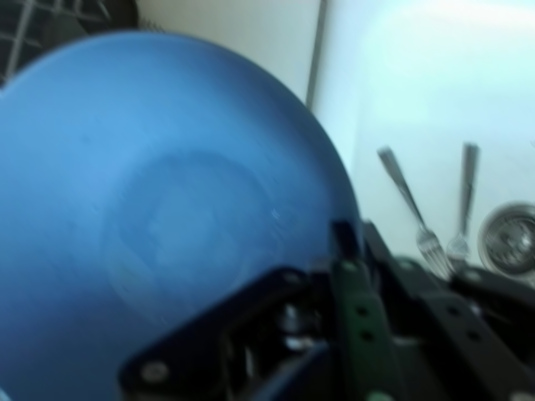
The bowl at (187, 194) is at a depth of 22.7 centimetres.
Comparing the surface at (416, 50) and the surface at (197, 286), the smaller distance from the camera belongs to the surface at (197, 286).
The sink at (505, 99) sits 53.5 centimetres from the camera.
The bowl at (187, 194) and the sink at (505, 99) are 49.2 centimetres apart.
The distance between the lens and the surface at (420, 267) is 12.6 centimetres.
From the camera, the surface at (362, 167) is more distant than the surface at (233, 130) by 33.5 centimetres.
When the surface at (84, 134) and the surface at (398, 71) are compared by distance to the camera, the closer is the surface at (84, 134).
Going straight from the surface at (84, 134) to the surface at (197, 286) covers 9.7 centimetres.
